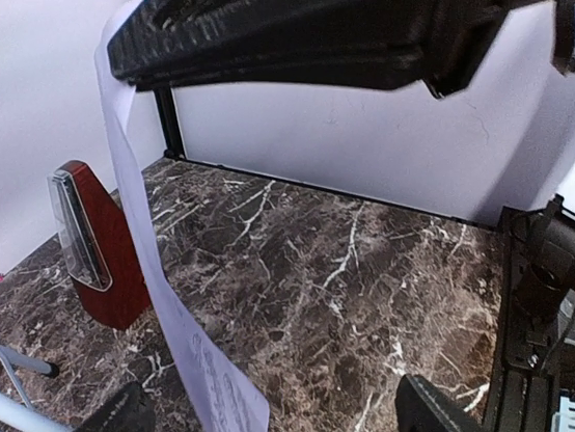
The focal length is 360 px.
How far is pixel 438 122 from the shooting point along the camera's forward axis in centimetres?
52.5

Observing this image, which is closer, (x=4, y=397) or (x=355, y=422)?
(x=4, y=397)

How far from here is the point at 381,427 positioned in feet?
0.943

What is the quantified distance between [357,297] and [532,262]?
0.689ft

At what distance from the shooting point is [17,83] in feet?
1.469

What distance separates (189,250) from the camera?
0.512 meters

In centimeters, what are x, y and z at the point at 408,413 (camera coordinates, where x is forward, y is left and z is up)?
(8.6, -3.5, -5.5)

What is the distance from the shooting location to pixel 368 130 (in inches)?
23.46

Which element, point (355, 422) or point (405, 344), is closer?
point (355, 422)

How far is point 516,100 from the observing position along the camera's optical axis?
0.442 m

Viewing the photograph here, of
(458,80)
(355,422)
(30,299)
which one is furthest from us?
(30,299)

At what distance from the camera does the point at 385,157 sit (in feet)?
1.998

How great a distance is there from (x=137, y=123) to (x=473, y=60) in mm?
766

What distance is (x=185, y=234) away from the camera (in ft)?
1.785

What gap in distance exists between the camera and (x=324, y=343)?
374mm

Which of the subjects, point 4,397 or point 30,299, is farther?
point 30,299

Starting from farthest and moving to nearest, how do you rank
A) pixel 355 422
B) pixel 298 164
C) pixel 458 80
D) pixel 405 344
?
pixel 298 164, pixel 405 344, pixel 355 422, pixel 458 80

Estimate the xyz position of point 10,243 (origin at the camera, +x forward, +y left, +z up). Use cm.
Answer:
(50.4, 49.5, -5.2)

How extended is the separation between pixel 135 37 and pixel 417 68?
0.234 ft

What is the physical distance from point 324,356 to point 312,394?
1.81 inches

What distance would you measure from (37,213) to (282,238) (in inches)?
17.93

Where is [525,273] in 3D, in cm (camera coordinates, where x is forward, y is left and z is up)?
(35.4, -28.2, -6.8)

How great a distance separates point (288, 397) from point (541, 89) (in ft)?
1.743
